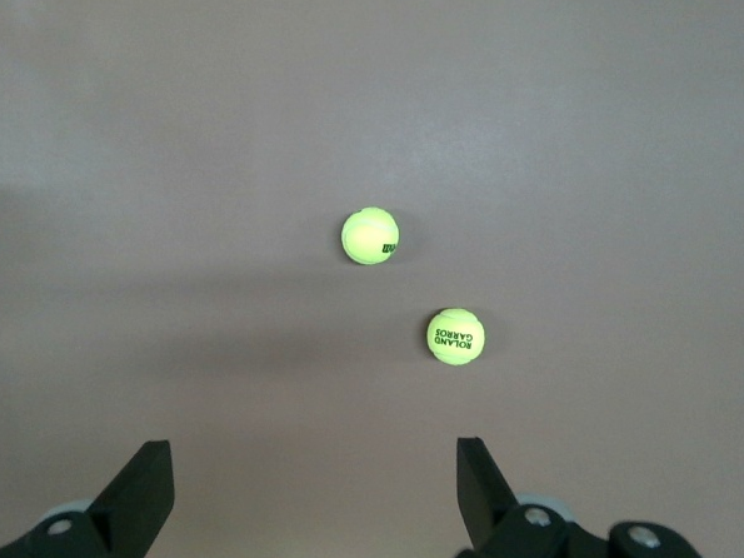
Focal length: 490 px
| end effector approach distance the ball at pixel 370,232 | 40.0cm |
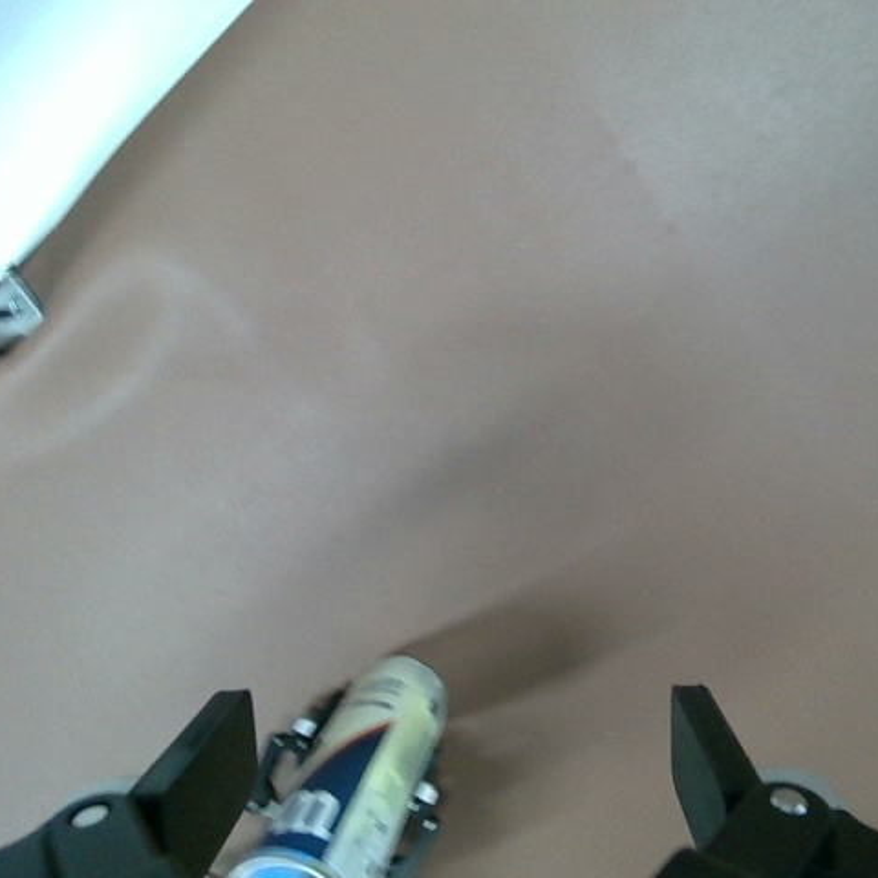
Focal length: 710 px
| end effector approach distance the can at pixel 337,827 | 21.0cm |
